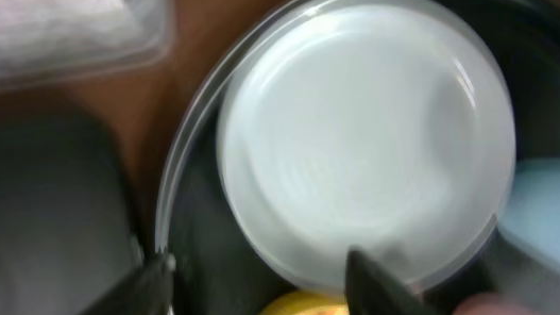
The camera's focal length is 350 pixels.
**What is the remaining forward travel for the fingers to reach the black tray at (544, 48)? Tell me briefly.**
Roughly 18.2 centimetres ahead of the tips.

**How far left/right must the TCP travel to sit in line with the black tray at (544, 48)? Reply in plain English.**
20.5 centimetres right to line up with the black tray at (544, 48).

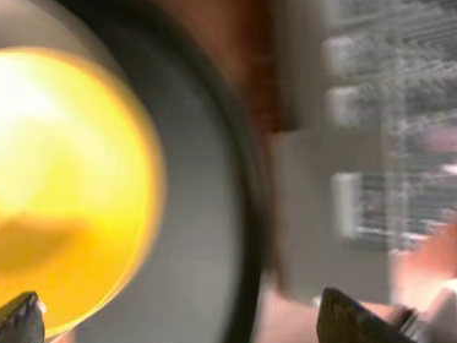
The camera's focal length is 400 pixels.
**What is the remaining forward travel for the fingers to reach the yellow bowl at (4, 201)? Tell me briefly.**
Roughly 10.4 centimetres ahead of the tips.

**How far left/right must the TCP travel to sit in line with the yellow bowl at (4, 201)? Reply in plain English.**
9.1 centimetres left to line up with the yellow bowl at (4, 201).

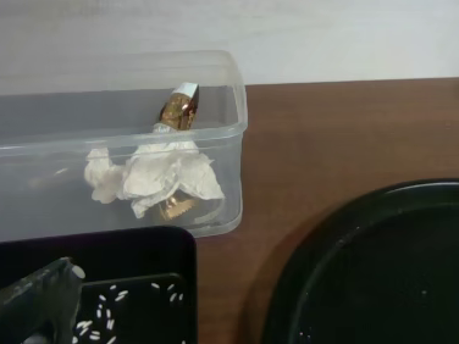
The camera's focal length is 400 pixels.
**What is the remaining forward travel for the fingers to reach the black tray at (370, 295)? Tell me briefly.**
Roughly 13.7 centimetres ahead of the tips.

**How far left/right must the TCP travel to sit in line with the black tray at (370, 295)? Reply in plain English.**
6.8 centimetres right to line up with the black tray at (370, 295).

